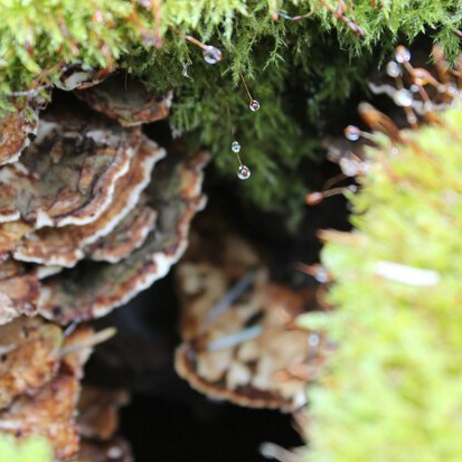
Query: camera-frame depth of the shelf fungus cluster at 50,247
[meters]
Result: 0.144 meters
